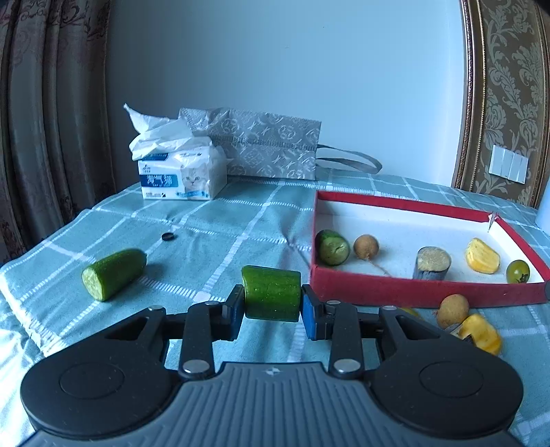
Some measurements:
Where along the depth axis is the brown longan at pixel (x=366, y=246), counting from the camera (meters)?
about 0.250 meters
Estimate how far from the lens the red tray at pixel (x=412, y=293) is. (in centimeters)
about 18.5 centimeters
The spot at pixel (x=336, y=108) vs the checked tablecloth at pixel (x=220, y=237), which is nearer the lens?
the checked tablecloth at pixel (x=220, y=237)
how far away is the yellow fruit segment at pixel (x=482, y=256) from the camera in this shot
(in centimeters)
about 23.1 centimeters
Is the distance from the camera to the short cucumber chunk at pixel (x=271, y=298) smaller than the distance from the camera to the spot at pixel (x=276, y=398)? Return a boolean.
false
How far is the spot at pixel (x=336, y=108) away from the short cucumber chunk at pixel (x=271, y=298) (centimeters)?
about 70.4 centimeters
